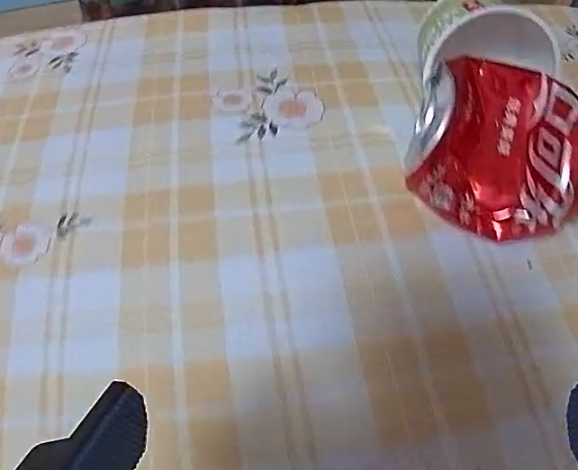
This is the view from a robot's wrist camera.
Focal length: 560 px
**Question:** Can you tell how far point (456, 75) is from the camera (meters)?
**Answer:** I'd estimate 0.265 meters.

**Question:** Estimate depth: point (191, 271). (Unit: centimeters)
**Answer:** 26.2 centimeters, roughly.

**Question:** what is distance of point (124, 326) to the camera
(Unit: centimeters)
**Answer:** Looks like 24.4 centimeters.

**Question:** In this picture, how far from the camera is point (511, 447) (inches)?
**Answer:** Around 8.2 inches.

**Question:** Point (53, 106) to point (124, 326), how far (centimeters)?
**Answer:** Close to 17.9 centimeters.

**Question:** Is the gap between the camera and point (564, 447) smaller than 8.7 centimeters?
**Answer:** No.

